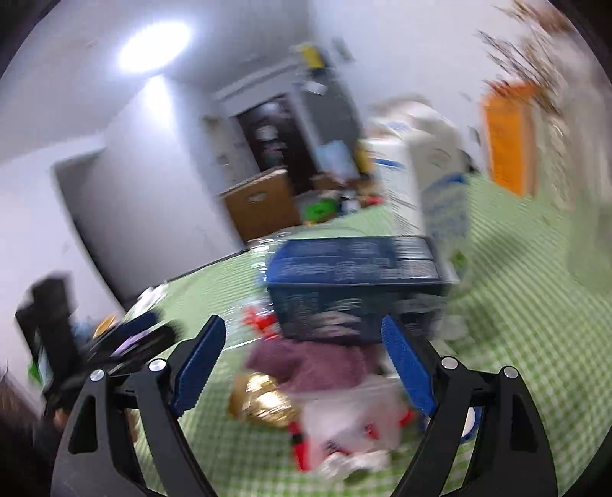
Question: Quick one: depth of the purple cloth at pixel (318, 363)?
Options: 18 cm | 9 cm
Answer: 18 cm

Question: What's the depth of the spot at (231, 177) in this frame?
Options: 338 cm | 3472 cm | 1597 cm | 735 cm
Answer: 338 cm

Question: Say the depth of the spot at (379, 275).
Options: 15 cm | 7 cm | 32 cm
Answer: 15 cm

Question: Estimate the distance from the camera to the spot at (193, 244).
Options: 165 cm | 98 cm | 473 cm | 280 cm
Answer: 280 cm

Question: What's the z-distance of the spot at (408, 338) from the camera?
Options: 18 cm | 9 cm | 5 cm
Answer: 9 cm

Question: The spot at (201, 127) — depth?
Options: 521 cm | 280 cm
Answer: 280 cm

Question: Which of these two is further from the camera: the spot at (357, 178), the spot at (197, 303)?
Options: the spot at (197, 303) | the spot at (357, 178)
Answer: the spot at (357, 178)

